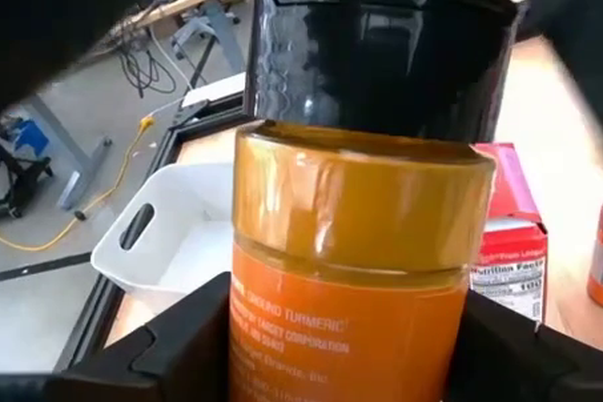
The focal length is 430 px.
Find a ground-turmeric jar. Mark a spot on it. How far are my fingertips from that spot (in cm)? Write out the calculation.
Where the fingertips would meet: at (329, 294), depth ≈ 11.0 cm
Ground-turmeric jar: at (361, 189), depth ≈ 6.2 cm
Forward = object depth - fingertip depth = 6.2 - 11.0 = -4.8 cm
Right of the fingertips ≈ 0.0 cm
Down from the fingertips ≈ -2.3 cm
Straight-line distance = sqrt(forward^2 + right^2 + down^2) = sqrt((-4.8)^2 + 0.0^2 + (-2.3)^2) = 5.3 cm
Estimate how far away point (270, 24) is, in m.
0.068
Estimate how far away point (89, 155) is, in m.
2.907
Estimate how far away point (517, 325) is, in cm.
7.4
